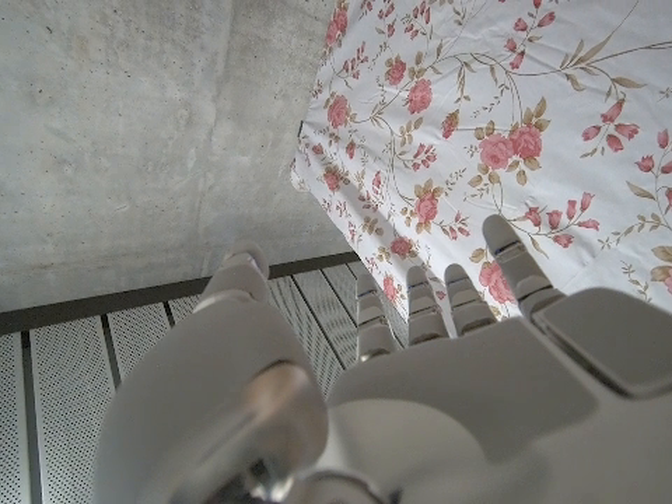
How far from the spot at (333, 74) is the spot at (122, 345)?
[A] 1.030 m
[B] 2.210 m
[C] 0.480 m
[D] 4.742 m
[A]
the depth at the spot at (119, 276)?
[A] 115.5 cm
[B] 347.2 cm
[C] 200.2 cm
[A]
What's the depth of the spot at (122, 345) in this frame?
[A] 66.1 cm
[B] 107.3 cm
[B]
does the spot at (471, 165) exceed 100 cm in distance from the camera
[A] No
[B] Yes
[A]
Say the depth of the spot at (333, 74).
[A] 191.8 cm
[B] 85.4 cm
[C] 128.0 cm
[B]
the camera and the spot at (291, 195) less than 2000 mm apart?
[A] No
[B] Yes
[B]
